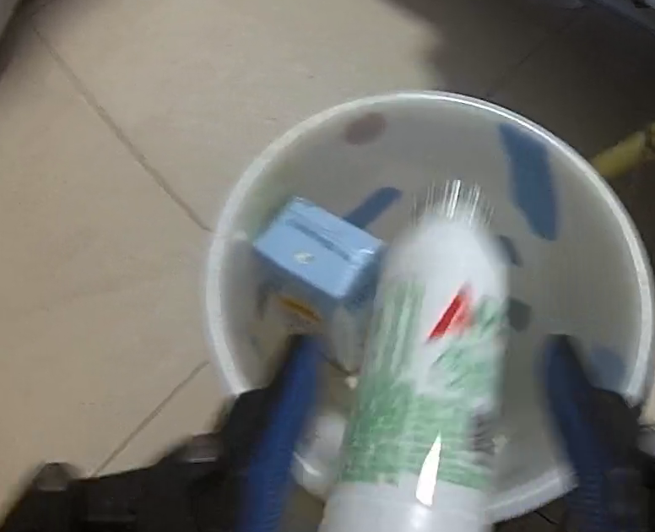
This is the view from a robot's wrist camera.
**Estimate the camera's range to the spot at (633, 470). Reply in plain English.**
In this image, the depth of the spot at (633, 470) is roughly 6.6 cm.

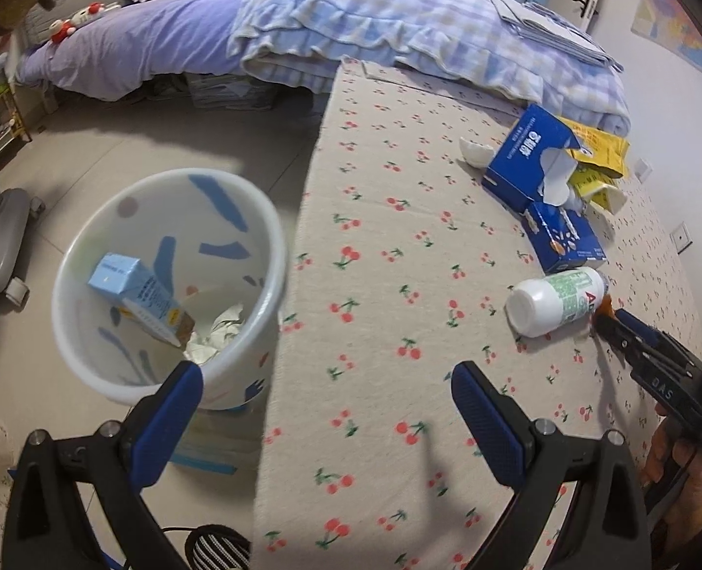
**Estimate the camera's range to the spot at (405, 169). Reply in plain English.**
In this image, the depth of the spot at (405, 169) is roughly 24.2 cm.

